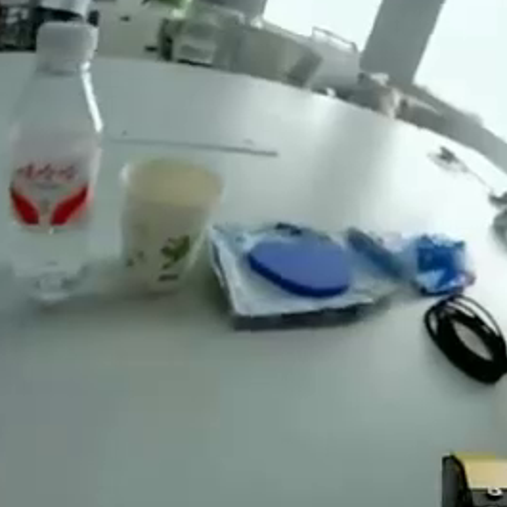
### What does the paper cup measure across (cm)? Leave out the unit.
5.7

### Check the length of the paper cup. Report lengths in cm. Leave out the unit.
9.8

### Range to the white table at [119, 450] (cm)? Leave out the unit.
20.3

